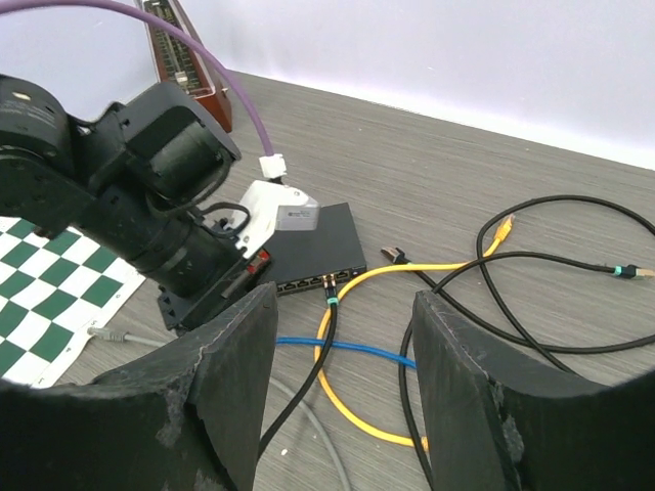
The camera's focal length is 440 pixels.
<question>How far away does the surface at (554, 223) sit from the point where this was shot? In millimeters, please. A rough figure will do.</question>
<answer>It's about 515 millimeters away.</answer>
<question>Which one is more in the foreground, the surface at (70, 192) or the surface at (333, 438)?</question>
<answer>The surface at (70, 192) is the nearer one.</answer>
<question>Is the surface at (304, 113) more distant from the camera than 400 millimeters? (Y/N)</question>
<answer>Y</answer>
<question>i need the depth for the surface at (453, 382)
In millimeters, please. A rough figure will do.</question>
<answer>About 86 millimeters from the camera.</answer>
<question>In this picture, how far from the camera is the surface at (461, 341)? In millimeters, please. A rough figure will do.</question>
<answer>Estimated at 94 millimeters.</answer>
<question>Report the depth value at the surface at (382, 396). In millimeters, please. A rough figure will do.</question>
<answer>About 408 millimeters.</answer>
